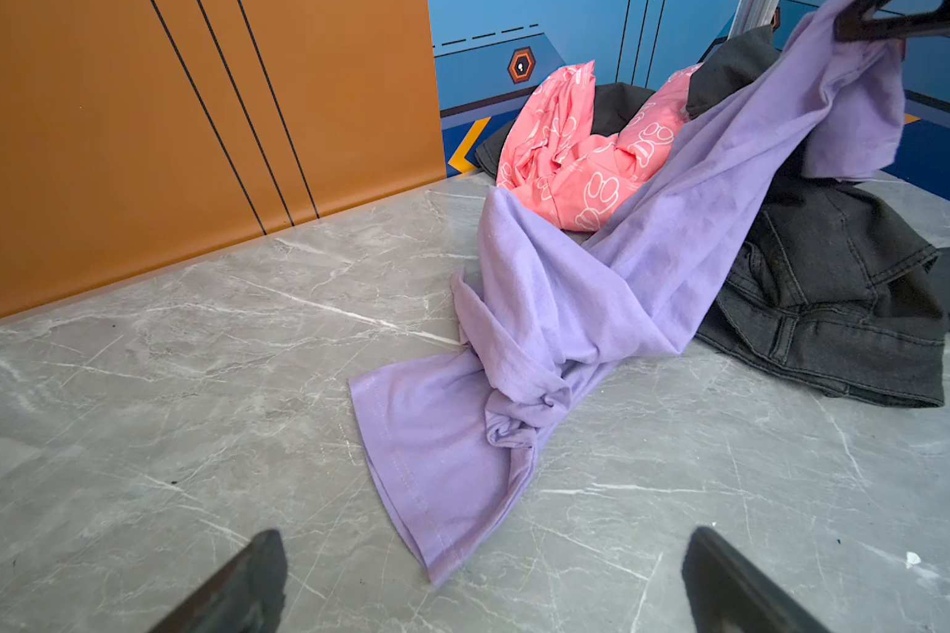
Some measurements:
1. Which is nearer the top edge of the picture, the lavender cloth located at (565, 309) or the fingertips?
The lavender cloth located at (565, 309).
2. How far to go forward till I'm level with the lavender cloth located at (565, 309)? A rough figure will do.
About 9 inches.
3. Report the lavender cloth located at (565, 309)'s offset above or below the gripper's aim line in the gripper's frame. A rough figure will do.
2 inches down.
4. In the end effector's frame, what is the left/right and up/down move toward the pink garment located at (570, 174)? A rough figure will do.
4 inches to the right, 0 inches up.
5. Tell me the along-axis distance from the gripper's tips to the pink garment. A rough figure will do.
About 17 inches.
